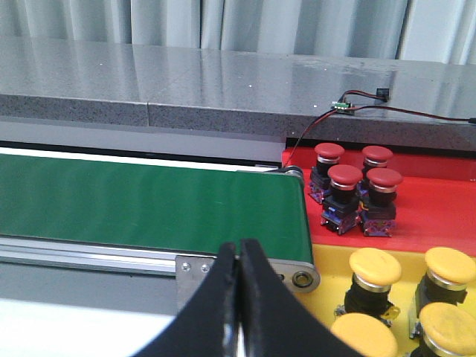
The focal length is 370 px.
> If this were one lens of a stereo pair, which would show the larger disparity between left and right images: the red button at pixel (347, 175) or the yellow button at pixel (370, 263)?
the yellow button
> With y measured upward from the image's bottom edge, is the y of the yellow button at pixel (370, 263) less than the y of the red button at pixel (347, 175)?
yes
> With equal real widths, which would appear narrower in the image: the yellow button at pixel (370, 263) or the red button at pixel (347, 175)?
the red button
